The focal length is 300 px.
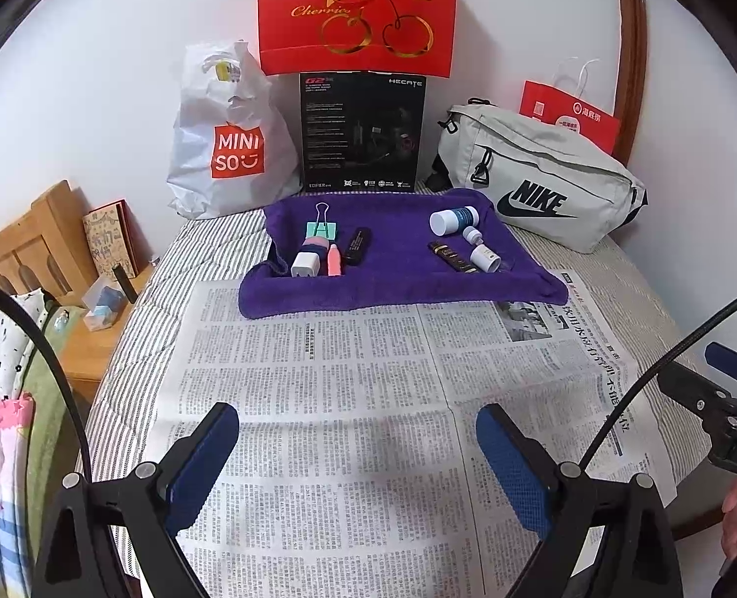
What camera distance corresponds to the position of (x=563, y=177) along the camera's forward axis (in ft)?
1.341

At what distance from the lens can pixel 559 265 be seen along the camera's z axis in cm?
42.3

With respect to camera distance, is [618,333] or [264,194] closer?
[618,333]

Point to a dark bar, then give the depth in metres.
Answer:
(451, 256), 0.387 metres

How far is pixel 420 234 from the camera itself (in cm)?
44.2

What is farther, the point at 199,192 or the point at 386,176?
the point at 386,176

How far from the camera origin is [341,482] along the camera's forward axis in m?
0.193

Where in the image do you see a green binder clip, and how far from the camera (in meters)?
(321, 227), 0.417 meters

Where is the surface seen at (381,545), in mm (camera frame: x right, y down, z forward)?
(11, 171, 160)

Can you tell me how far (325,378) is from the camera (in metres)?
0.264

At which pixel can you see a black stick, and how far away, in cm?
(358, 244), 39.5 cm

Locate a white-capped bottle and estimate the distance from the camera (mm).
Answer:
(453, 219), 424 mm

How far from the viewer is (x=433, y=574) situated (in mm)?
142

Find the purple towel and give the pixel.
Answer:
(397, 285)

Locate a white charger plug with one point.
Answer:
[304, 263]

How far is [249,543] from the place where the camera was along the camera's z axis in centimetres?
15.3

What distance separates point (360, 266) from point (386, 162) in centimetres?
25.6

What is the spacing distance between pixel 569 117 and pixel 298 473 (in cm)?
72.9

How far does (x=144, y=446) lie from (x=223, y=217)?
15.97 inches

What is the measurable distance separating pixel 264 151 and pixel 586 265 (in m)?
0.565

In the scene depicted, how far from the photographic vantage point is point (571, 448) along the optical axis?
0.690ft

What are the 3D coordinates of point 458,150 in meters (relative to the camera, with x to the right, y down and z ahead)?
(0.165, -0.274, 0.494)

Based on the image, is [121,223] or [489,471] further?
[121,223]
